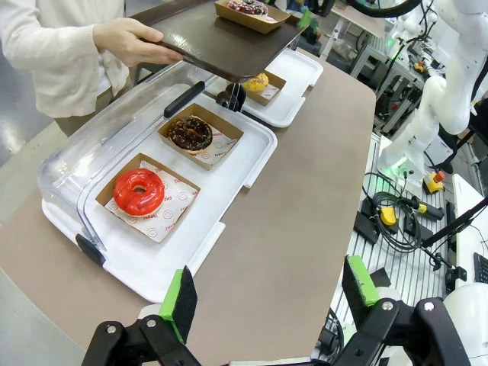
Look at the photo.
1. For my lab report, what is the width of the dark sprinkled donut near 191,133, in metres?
0.092 m
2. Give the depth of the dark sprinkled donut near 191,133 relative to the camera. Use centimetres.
56.1 cm
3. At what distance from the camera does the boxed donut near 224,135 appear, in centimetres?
61.4 cm
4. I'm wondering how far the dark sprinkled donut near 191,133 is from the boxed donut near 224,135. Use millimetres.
85 mm
